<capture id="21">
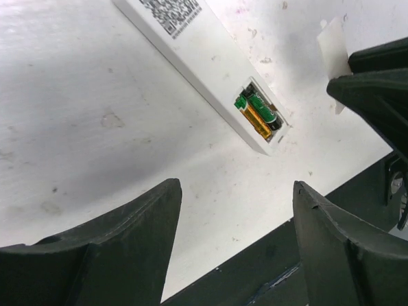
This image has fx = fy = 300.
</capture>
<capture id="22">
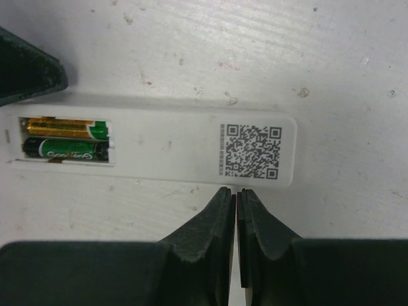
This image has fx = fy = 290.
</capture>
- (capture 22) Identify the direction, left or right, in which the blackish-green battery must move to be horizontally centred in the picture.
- right
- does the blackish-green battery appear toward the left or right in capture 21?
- right
